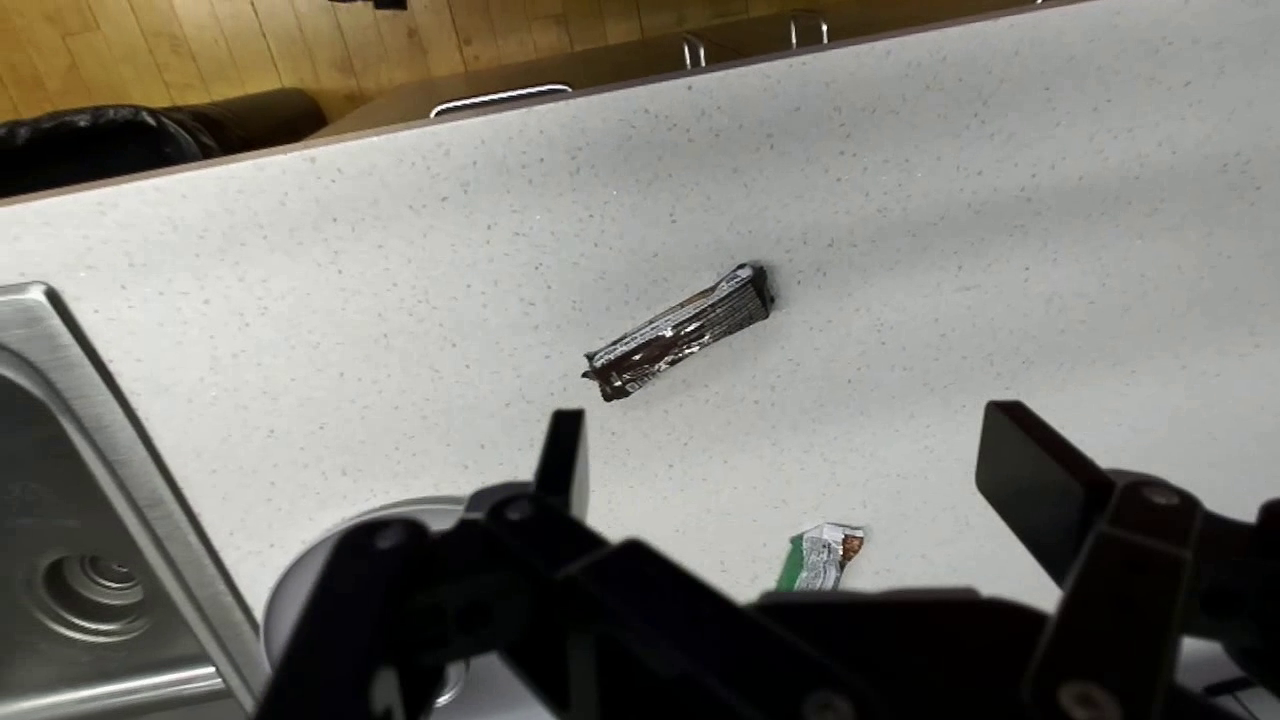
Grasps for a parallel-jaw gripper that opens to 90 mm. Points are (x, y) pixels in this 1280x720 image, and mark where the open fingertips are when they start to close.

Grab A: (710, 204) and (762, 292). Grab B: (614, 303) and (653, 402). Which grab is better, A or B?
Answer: B

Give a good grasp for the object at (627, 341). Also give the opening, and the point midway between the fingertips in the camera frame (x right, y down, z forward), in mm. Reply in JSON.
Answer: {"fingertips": [[657, 280], [716, 356]], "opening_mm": 66, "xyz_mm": [26, -20, 459]}

